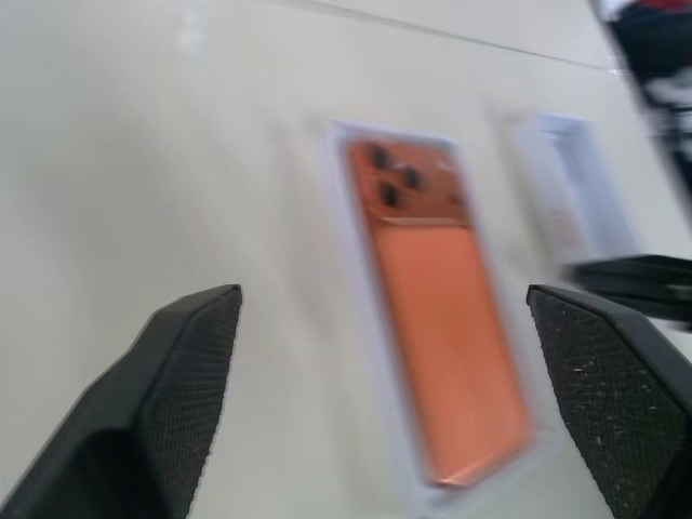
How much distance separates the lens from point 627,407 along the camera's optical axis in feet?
0.22

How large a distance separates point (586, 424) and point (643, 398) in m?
0.02

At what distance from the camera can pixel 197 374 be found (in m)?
0.07

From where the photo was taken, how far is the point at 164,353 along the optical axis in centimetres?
6.5

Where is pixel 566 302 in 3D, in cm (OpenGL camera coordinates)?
(4.5, -0.8, -8.7)

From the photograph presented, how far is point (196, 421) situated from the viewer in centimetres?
7.2

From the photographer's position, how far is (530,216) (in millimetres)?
289

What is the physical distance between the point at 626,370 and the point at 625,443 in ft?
0.04

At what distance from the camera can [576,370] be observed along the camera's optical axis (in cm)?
8.1

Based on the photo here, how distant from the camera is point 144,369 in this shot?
0.204ft

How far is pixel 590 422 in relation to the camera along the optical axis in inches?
2.96

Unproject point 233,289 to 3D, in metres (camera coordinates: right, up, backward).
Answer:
(-0.027, -0.007, -0.101)

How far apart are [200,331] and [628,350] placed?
7.2cm

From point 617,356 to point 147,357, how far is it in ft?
0.25

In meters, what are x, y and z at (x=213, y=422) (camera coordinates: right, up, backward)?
(-0.026, -0.032, -0.083)

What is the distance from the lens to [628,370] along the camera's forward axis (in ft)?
0.22

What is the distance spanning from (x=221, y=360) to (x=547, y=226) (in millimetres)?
270
